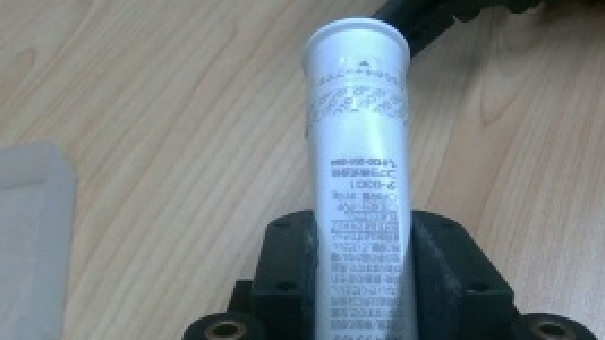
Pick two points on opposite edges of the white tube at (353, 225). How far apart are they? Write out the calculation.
Real span ~ 1.9 cm
Endpoints: (315, 226), (411, 225)
Span in pixels = sqrt((411 - 315)**2 + (226 - 225)**2) = 96 px
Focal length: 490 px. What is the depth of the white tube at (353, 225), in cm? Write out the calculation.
Distance = focal length * real span / span in pixels = 490 * 1.9 / 96 = 9.7 cm
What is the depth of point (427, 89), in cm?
20.9
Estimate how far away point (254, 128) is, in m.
0.205
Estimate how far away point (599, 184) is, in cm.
17.8
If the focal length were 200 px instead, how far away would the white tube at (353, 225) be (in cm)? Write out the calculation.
Distance = focal length * real span / span in pixels = 200 * 1.9 / 96 = 4.0 cm
